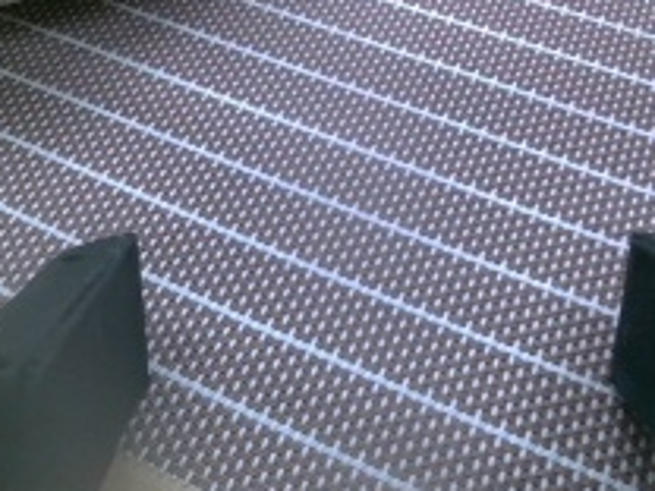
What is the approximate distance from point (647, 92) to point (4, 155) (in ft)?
0.403

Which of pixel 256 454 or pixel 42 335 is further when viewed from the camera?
pixel 256 454

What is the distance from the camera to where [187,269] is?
114 mm

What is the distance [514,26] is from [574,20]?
0.013 m

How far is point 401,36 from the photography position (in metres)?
0.140

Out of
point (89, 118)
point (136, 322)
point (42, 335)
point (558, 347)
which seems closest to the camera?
point (42, 335)

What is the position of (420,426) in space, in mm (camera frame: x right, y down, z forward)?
(14, 27, 102)

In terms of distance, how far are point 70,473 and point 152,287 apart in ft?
0.165

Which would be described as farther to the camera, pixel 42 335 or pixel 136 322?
pixel 136 322

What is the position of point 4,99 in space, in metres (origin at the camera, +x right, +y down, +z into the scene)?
(-0.063, -0.029, 0.132)

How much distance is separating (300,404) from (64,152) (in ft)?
0.212

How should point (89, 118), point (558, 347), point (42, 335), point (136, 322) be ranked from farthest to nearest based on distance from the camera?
point (89, 118) > point (558, 347) > point (136, 322) > point (42, 335)

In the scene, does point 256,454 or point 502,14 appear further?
point 502,14

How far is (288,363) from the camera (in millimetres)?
106

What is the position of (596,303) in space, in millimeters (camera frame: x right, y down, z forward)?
(43, 9, 111)

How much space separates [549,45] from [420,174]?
4.2cm

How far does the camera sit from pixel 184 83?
134 mm

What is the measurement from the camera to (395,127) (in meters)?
0.128

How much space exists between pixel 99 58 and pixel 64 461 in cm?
9.6

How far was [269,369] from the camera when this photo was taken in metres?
0.106

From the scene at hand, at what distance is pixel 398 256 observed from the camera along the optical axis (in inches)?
4.54

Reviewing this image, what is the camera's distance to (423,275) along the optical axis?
11.4cm

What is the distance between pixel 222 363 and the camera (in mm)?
106
